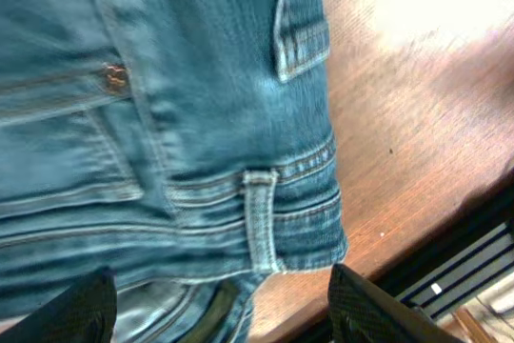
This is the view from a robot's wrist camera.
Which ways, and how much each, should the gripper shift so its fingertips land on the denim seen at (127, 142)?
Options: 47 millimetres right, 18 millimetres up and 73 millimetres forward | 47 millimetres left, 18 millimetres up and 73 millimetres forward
47 millimetres left, 18 millimetres up and 73 millimetres forward

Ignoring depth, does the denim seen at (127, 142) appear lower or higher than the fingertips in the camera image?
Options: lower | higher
higher

